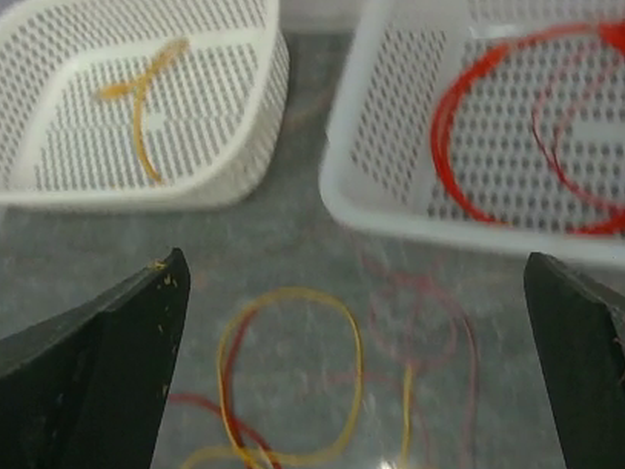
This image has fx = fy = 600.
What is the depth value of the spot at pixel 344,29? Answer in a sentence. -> From the lens, the spot at pixel 344,29 is about 22.8 inches away.
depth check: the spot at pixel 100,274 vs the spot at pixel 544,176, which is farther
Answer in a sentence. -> Comparing how far the spot at pixel 100,274 and the spot at pixel 544,176 are from the camera, the farther is the spot at pixel 100,274.
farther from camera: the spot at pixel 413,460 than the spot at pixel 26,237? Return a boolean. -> False
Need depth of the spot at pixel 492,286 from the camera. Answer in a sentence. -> From the viewpoint of this photo, the spot at pixel 492,286 is 17.3 inches away.
